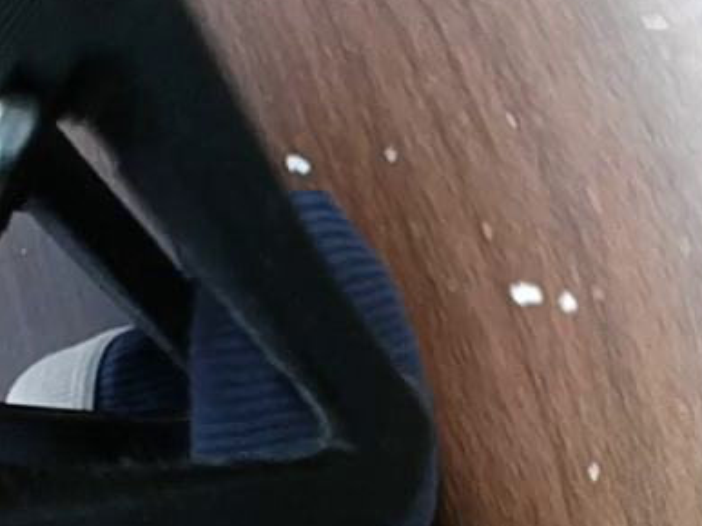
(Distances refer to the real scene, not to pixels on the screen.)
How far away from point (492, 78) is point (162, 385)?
0.266 ft

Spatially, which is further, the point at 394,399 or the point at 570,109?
the point at 570,109

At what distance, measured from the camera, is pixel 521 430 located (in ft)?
0.32

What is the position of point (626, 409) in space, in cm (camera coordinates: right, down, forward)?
(4.5, 2.4, 9.0)

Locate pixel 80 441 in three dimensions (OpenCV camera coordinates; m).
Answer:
(-0.041, 0.027, 0.083)

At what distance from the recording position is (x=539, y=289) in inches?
3.85

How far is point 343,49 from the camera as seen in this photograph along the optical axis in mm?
115

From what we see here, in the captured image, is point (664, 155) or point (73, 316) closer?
point (664, 155)

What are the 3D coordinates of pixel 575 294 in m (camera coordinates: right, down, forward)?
(0.037, 0.005, 0.095)

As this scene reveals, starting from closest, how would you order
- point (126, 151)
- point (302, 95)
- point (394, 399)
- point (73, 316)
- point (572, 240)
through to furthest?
point (126, 151) < point (394, 399) < point (572, 240) < point (302, 95) < point (73, 316)

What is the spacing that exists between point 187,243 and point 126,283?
35mm

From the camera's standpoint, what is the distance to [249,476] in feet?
0.20

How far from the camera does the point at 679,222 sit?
3.46 inches

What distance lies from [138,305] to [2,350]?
0.337 ft

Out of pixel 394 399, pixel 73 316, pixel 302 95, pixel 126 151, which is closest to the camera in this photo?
pixel 126 151

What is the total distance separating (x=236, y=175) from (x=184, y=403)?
0.06 meters

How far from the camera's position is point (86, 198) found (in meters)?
0.09

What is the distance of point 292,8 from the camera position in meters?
0.12

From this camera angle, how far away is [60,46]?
1.57 inches

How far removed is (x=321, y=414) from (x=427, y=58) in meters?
0.07

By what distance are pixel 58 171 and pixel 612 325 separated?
0.291 feet

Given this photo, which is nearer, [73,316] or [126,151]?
[126,151]

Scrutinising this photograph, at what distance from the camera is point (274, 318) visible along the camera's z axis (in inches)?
2.47
